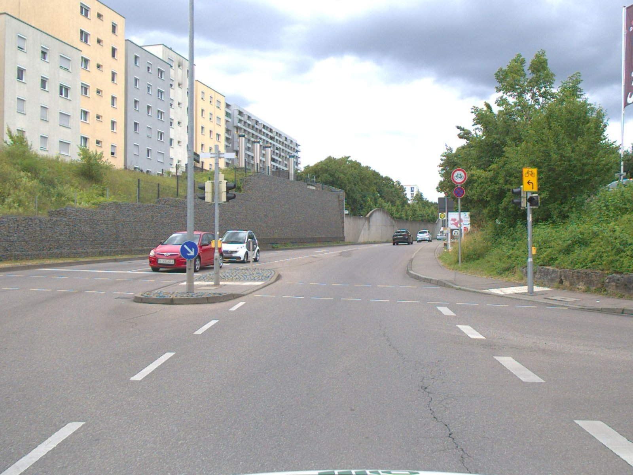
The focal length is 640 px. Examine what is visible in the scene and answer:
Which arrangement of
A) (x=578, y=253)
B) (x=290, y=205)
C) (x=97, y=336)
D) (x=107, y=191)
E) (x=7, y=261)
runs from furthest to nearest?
(x=290, y=205)
(x=107, y=191)
(x=7, y=261)
(x=578, y=253)
(x=97, y=336)

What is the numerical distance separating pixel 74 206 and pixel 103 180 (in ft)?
21.1

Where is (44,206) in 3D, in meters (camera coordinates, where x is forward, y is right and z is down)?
(31.72, -13.34, -1.46)

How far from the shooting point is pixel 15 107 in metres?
56.3

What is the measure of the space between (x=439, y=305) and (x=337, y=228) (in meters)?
60.2

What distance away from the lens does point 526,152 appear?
2283 centimetres

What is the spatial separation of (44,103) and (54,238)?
35.5 m

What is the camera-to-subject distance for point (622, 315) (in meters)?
13.3

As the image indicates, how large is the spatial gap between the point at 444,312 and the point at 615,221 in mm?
8817

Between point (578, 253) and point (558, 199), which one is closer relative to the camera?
point (578, 253)

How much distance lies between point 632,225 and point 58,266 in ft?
65.7

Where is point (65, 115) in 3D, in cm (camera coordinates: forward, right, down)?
(6288, -2440, -1131)

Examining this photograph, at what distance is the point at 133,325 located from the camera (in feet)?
33.4

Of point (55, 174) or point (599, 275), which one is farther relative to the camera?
point (55, 174)

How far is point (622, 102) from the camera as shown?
2621cm

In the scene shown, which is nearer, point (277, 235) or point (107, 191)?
point (107, 191)

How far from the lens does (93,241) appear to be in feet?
105

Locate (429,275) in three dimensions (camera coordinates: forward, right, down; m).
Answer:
(21.14, 3.77, 1.20)

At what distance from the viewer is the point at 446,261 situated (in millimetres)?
27793

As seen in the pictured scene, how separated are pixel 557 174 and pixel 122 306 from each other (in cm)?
1615

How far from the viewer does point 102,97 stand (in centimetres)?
7003

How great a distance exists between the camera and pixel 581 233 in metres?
19.1

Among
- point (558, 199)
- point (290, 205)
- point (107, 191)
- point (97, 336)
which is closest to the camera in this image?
point (97, 336)
